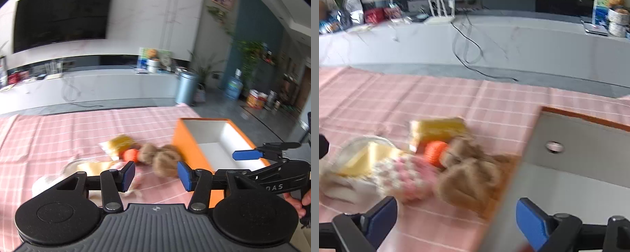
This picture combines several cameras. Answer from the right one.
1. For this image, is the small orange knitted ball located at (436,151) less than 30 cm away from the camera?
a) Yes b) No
b) No
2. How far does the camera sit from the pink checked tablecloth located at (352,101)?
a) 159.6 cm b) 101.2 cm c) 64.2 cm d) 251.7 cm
c) 64.2 cm
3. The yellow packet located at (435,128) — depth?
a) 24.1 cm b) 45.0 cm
b) 45.0 cm
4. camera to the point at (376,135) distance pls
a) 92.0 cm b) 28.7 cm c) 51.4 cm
c) 51.4 cm
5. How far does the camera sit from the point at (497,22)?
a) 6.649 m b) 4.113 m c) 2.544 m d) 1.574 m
d) 1.574 m
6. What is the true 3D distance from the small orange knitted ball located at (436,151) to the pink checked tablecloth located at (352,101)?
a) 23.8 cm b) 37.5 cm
b) 37.5 cm
